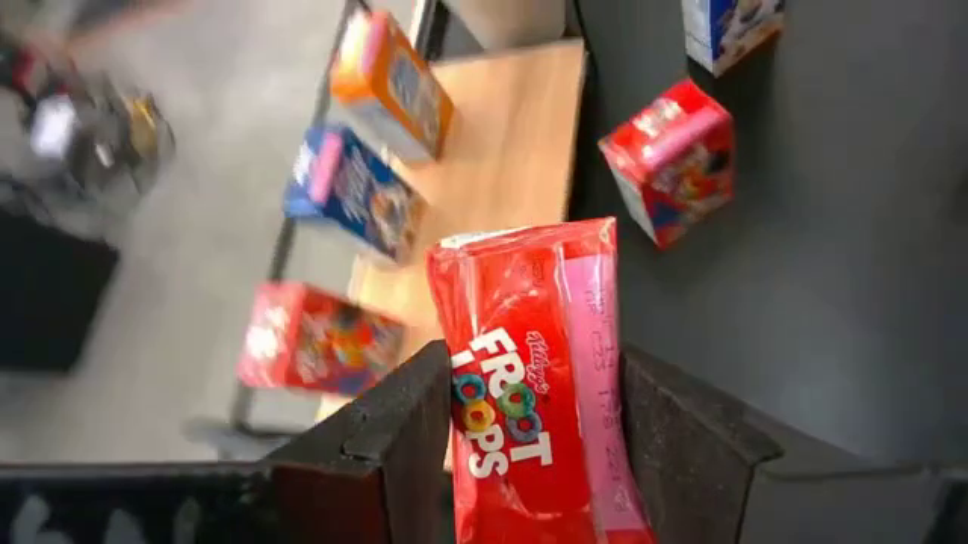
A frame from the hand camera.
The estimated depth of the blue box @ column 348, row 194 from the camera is 38.3 centimeters.
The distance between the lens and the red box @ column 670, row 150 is 31.1 centimeters.
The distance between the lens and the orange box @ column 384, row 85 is 40.3 centimeters.
